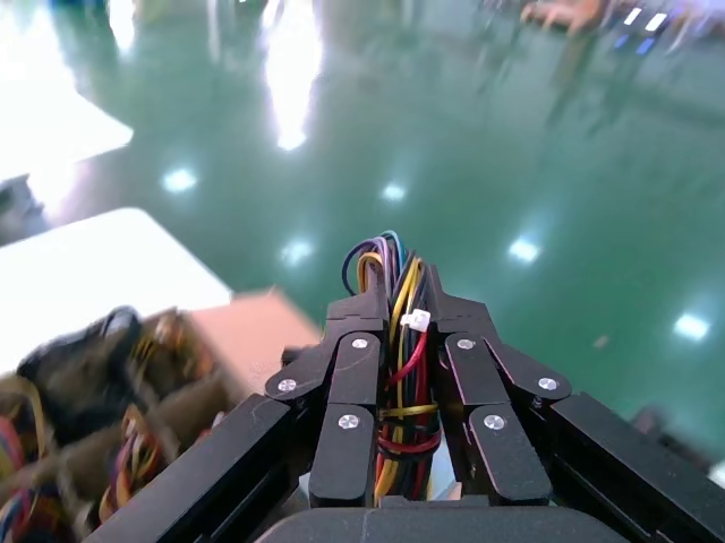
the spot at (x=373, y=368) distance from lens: 108 mm.
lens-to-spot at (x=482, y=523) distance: 63 mm.
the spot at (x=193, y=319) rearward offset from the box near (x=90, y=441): 112 mm.
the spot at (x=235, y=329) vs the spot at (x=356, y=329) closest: The spot at (x=356, y=329).
